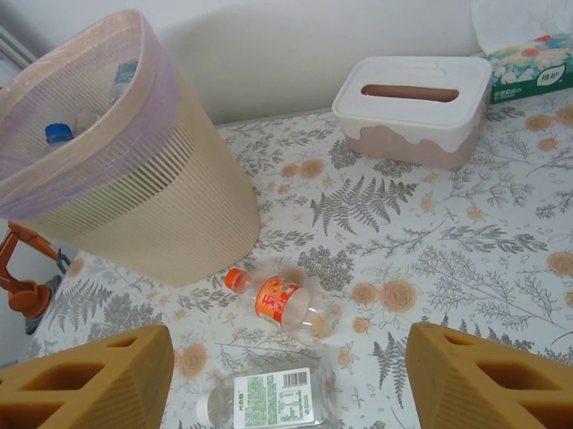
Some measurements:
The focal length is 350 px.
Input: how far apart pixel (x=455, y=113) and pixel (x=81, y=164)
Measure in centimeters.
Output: 40.9 cm.
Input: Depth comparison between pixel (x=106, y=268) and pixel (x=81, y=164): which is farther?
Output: Pixel (x=106, y=268).
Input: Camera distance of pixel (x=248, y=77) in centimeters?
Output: 67.9 cm.
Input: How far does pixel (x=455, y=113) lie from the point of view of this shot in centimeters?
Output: 42.1 cm.
